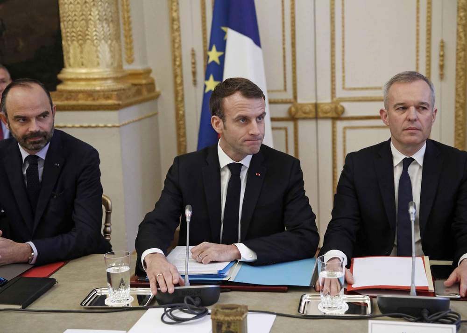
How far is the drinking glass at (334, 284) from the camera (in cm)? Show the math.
Opposite edges: (332, 256), (333, 313)
True span ≈ 13.5 cm
Span in the image = √((333 − 332)² + (313 − 256)²) = 57 px
Focal length ≈ 1260 px
Distance from the camera = focal length × true span / span in the image = 1260 × 13.5 / 57 = 298.4 cm
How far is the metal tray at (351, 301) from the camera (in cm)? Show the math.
Opposite edges: (299, 304), (373, 305)
True span ≈ 17.3 cm
Span in the image = √((373 − 299)² + (305 − 304)²) = 74 px
Distance from the camera = focal length × true span / span in the image = 1260 × 17.3 / 74 = 294.6 cm
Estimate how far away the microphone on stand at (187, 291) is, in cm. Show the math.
Opposite edges: (191, 208), (158, 304)
True span ≈ 24.0 cm
Span in the image = √((191 − 158)² + (304 − 208)²) = 102 px
Distance from the camera = focal length × true span / span in the image = 1260 × 24.0 / 102 = 296.5 cm
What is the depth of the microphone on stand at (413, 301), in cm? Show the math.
Opposite edges: (409, 203), (447, 311)
True span ≈ 26.2 cm
Span in the image = √((447 − 409)² + (311 − 203)²) = 114 px
Distance from the camera = focal length × true span / span in the image = 1260 × 26.2 / 114 = 289.6 cm
